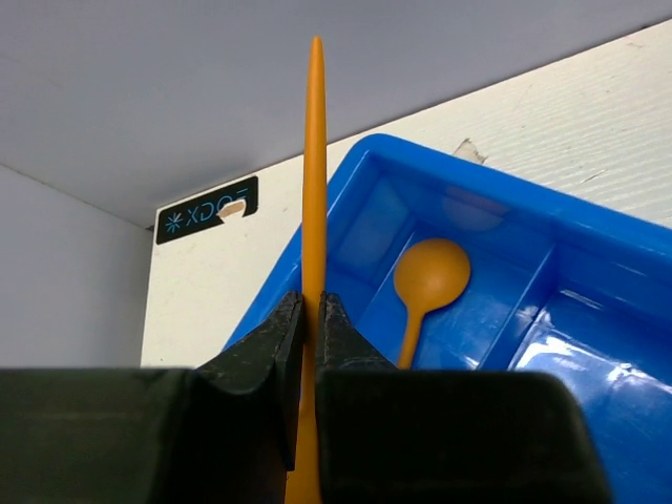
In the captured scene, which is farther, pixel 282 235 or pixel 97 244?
pixel 97 244

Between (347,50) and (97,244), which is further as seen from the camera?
(97,244)

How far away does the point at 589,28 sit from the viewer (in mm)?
230

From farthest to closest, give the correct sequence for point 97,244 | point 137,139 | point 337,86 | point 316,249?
point 97,244
point 137,139
point 337,86
point 316,249

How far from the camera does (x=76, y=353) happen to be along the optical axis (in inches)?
12.56

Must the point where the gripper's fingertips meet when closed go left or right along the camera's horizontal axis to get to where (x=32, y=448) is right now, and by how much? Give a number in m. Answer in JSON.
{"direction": "left", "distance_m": 0.017}

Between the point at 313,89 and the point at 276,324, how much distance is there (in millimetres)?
88

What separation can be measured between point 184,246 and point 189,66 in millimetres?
150

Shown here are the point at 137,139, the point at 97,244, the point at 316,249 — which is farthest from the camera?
the point at 97,244

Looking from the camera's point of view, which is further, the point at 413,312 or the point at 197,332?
the point at 197,332

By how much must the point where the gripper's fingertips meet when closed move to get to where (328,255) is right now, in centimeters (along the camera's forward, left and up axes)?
(4.3, -0.5, 1.7)

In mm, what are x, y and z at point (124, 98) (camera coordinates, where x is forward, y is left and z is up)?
(257, 128, 99)

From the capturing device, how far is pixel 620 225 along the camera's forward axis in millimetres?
129

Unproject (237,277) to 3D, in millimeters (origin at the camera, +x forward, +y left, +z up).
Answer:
(305, 67, -16)

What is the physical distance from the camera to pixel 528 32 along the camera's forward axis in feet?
0.76

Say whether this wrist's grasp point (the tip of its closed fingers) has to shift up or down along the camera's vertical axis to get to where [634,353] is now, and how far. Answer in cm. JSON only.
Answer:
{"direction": "down", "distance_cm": 2.6}

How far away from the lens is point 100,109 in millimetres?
264

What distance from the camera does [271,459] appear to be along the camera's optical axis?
70mm

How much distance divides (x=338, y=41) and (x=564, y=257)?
0.16 metres

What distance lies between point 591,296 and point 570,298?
0.035 ft

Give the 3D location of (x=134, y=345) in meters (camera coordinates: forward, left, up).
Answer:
(0.366, 0.172, -0.080)

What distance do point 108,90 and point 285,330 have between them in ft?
0.74

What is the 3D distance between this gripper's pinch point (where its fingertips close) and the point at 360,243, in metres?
0.07

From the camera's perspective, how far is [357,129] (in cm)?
29.5

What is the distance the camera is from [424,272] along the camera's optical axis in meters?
0.23

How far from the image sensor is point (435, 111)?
0.895 ft

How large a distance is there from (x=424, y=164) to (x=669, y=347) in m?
0.13
